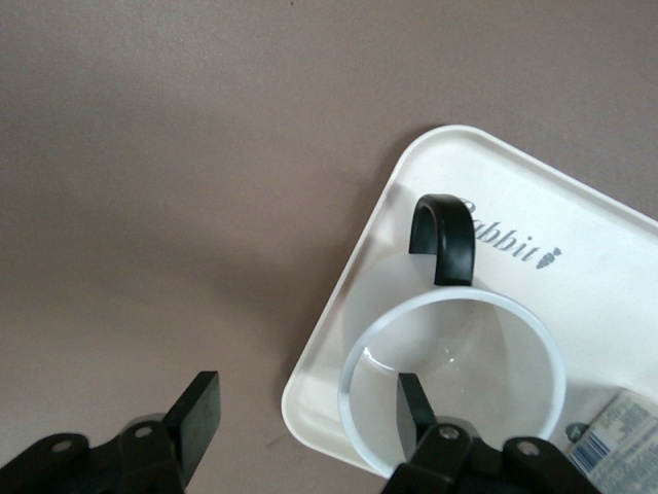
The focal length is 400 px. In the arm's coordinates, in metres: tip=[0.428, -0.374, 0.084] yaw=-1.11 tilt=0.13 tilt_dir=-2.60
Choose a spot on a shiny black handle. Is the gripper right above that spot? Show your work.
Shiny black handle: pixel (442, 223)
Spot straight below the gripper: (313, 325)
Offset right in the picture ≈ 0.057 m
Offset up in the picture ≈ 0.071 m
Picture right, in the arm's axes = (cos(yaw), sin(yaw)) = (cos(-1.11), sin(-1.11)) = (0.445, -0.896)
Picture up, in the arm's axes = (-sin(yaw), cos(yaw)) = (0.896, 0.445)
Move = offset right × picture right + offset up × picture up = 0.057 × (0.445, -0.896) + 0.071 × (0.896, 0.445) = (0.089, -0.019) m
Goal = tip + move = (0.428, -0.374) + (0.089, -0.019) = (0.517, -0.393) m
Distance to move = √(0.089² + (-0.019)²) = 0.091 m
Lined up (within 0.02 m)? 0.091 ≥ 0.02, so no
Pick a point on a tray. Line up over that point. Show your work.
Tray: pixel (562, 249)
Spot straight below the gripper: (313, 325)
Offset right in the picture ≈ 0.152 m
Offset up in the picture ≈ 0.043 m
Picture right, in the arm's axes = (cos(yaw), sin(yaw)) = (cos(-1.11), sin(-1.11)) = (0.445, -0.896)
Picture up, in the arm's axes = (-sin(yaw), cos(yaw)) = (0.896, 0.445)
Move = offset right × picture right + offset up × picture up = 0.152 × (0.445, -0.896) + 0.043 × (0.896, 0.445) = (0.106, -0.117) m
Goal = tip + move = (0.428, -0.374) + (0.106, -0.117) = (0.534, -0.491) m
Distance to move = √(0.106² + (-0.117)²) = 0.158 m
Lined up already (within 0.02 m)? 0.158 ≥ 0.02, so no
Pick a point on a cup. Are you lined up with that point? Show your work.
Cup: pixel (485, 359)
Spot straight below the gripper: (313, 325)
Offset right in the picture ≈ 0.099 m
Offset up in the picture ≈ -0.016 m
Picture right, in the arm's axes = (cos(yaw), sin(yaw)) = (cos(-1.11), sin(-1.11)) = (0.445, -0.896)
Picture up, in the arm's axes = (-sin(yaw), cos(yaw)) = (0.896, 0.445)
Move = offset right × picture right + offset up × picture up = 0.099 × (0.445, -0.896) + (-0.016) × (0.896, 0.445) = (0.030, -0.096) m
Goal = tip + move = (0.428, -0.374) + (0.030, -0.096) = (0.458, -0.470) m
Distance to move = √(0.030² + (-0.096)²) = 0.101 m
Lined up (within 0.02 m)? 0.101 ≥ 0.02, so no
